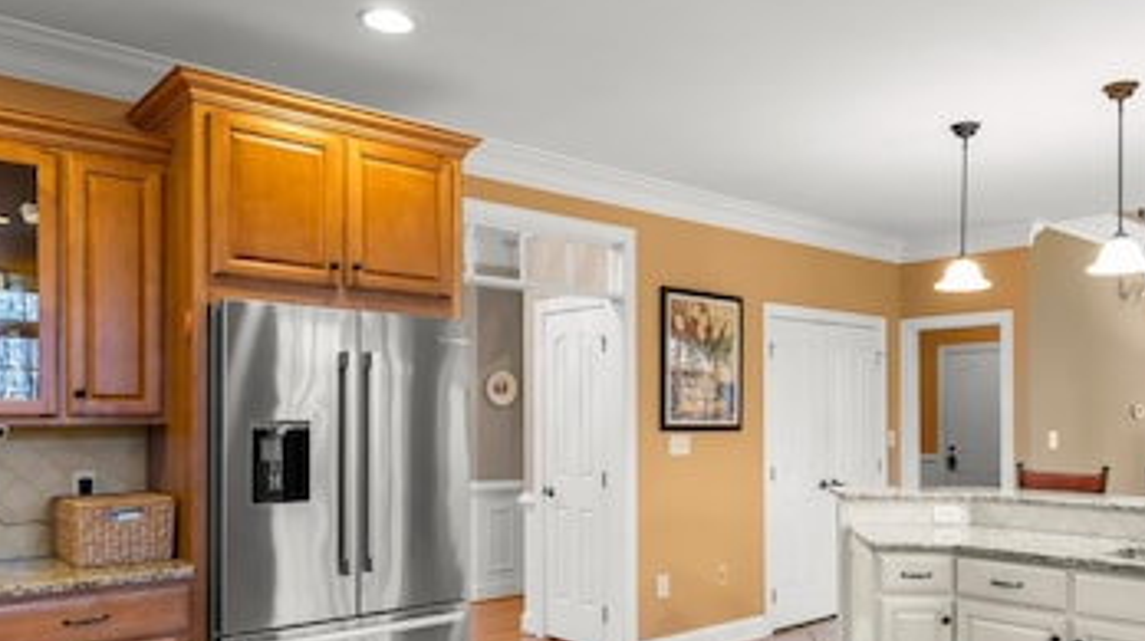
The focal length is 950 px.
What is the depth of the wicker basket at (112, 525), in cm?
304.5
